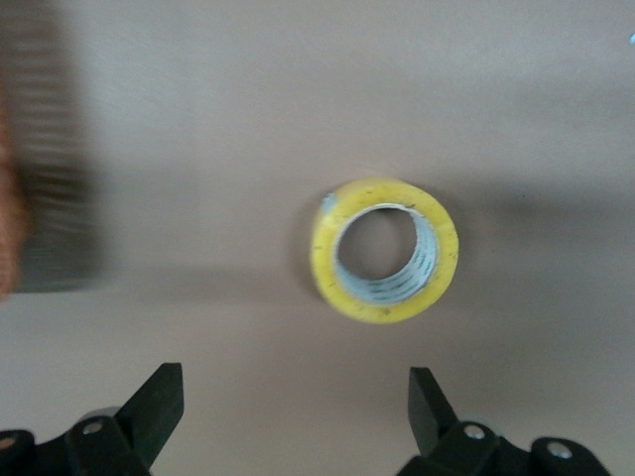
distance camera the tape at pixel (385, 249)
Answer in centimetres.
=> Roughly 33.2cm from the viewpoint.
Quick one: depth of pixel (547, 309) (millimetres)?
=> Around 351mm.
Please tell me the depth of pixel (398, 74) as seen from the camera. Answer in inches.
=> I'd say 11.6in.
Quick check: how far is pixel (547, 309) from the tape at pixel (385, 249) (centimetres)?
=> The distance is about 16.4cm.
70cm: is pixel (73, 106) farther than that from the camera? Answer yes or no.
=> No
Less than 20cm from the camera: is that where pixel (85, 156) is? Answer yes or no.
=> No
